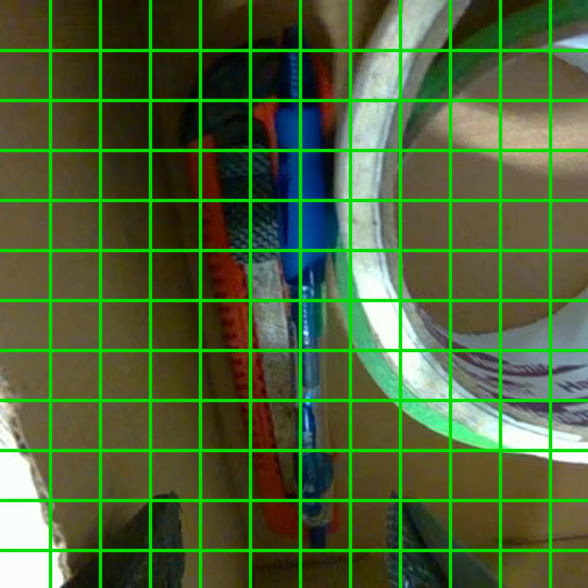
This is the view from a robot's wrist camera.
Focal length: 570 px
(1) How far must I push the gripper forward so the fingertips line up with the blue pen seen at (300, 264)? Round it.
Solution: 2 inches
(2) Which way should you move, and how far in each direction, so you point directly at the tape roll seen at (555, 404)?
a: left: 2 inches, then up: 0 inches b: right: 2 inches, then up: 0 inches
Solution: b: right: 2 inches, then up: 0 inches
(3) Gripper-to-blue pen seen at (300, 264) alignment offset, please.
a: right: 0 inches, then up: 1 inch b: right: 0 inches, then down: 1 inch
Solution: a: right: 0 inches, then up: 1 inch
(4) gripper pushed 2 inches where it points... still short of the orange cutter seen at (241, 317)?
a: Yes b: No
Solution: a: Yes
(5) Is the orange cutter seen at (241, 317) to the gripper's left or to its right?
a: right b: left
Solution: b: left
